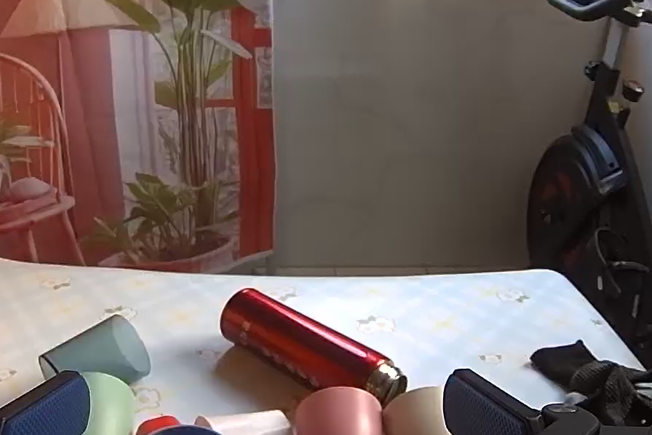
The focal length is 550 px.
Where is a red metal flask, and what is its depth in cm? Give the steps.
Location: (310, 342)
Edges: (298, 380), (326, 325)
Size in pixels = √((326 - 298)² + (380 - 325)²) = 62 px
Physical size ≈ 5.8 cm
Depth = focal length × physical size / size in pixels = 550 × 5.8 / 62 = 51.5 cm
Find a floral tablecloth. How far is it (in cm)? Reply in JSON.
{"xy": [438, 312], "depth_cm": 63.5}
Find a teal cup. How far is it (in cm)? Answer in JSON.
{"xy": [96, 348], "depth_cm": 48.1}
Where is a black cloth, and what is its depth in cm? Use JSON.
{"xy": [583, 371], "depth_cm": 47.6}
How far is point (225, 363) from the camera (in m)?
0.56
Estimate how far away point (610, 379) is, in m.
0.44
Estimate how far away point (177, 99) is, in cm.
114.5
